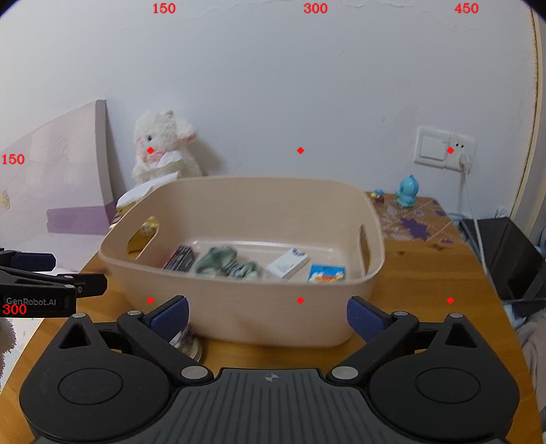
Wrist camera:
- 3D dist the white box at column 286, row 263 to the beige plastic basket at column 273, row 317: 14.8 cm
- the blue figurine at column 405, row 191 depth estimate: 51.0 cm
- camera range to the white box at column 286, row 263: 36.5 cm
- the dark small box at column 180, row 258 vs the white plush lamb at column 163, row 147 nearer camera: The dark small box
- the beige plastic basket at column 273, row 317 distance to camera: 22.3 cm
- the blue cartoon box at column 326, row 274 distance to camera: 33.3 cm
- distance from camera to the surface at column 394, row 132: 49.9 cm
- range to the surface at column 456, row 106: 42.5 cm
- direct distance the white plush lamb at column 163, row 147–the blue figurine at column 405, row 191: 53.9 cm
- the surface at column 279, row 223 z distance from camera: 39.6 cm
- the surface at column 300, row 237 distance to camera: 40.3 cm
